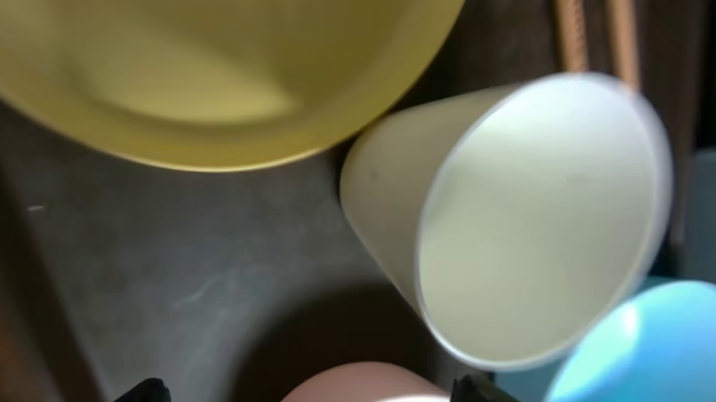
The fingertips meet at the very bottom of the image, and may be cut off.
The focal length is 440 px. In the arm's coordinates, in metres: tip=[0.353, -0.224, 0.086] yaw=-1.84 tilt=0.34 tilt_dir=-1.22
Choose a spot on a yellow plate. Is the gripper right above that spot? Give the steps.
Yellow plate: at (197, 85)
Spot straight below the gripper: (243, 270)
Gap right in the picture ≈ -0.015 m
Gap up in the picture ≈ 0.070 m
Picture right, in the arm's axes = (cos(yaw), sin(yaw)) = (cos(-1.84), sin(-1.84)) = (-0.266, -0.964)
Picture up, in the arm's axes = (-sin(yaw), cos(yaw)) = (0.964, -0.266)
Move = gap right × picture right + gap up × picture up = -0.015 × (-0.266, -0.964) + 0.070 × (0.964, -0.266) = (0.071, -0.004) m
New position = tip + move = (0.353, -0.224) + (0.071, -0.004) = (0.424, -0.228) m
Length of the move = √(0.071² + (-0.004)²) = 0.071 m
Lined up (within 0.02 m)? 0.071 ≥ 0.02, so no
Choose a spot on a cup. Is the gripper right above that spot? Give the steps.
Cup: at (505, 181)
Spot straight below the gripper: (243, 270)
Gap right in the picture ≈ 0.087 m
Gap up in the picture ≈ 0.039 m
Picture right, in the arm's axes = (cos(yaw), sin(yaw)) = (cos(-1.84), sin(-1.84)) = (-0.266, -0.964)
Picture up, in the arm's axes = (-sin(yaw), cos(yaw)) = (0.964, -0.266)
Move = gap right × picture right + gap up × picture up = 0.087 × (-0.266, -0.964) + 0.039 × (0.964, -0.266) = (0.014, -0.094) m
New position = tip + move = (0.353, -0.224) + (0.014, -0.094) = (0.367, -0.318) m
Length of the move = √(0.014² + (-0.094)²) = 0.095 m
Lined up (within 0.02 m)? 0.095 ≥ 0.02, so no
